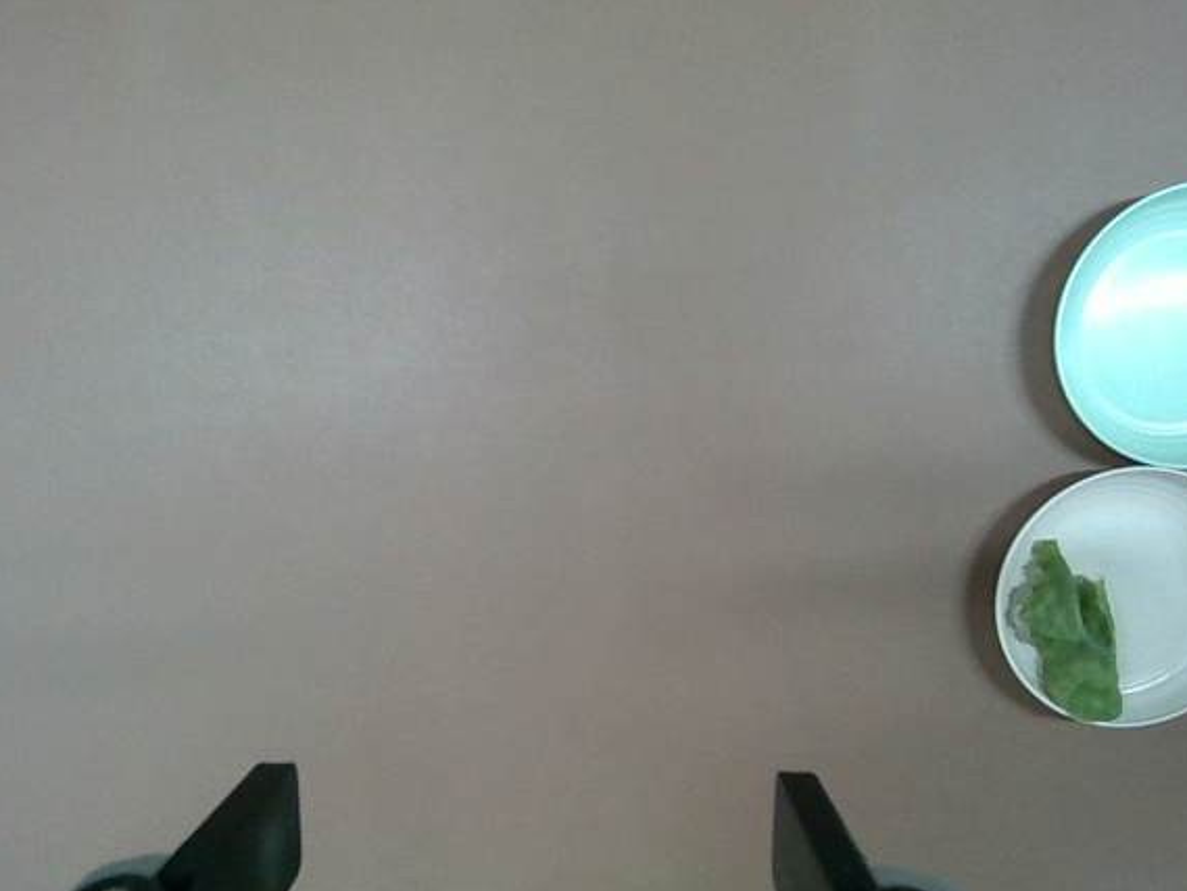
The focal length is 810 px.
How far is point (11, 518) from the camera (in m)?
0.634
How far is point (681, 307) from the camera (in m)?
0.594
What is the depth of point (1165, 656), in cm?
61.3
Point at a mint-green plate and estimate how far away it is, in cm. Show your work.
Position in the image: (1154, 303)
Opposite edges: (1152, 195), (1152, 464)
Size in the image = 464 - 195 = 269 px
Physical size ~ 18.7 cm
Distance from the camera = focal length * physical size / size in the image = 810 * 18.7 / 269 = 56.3 cm
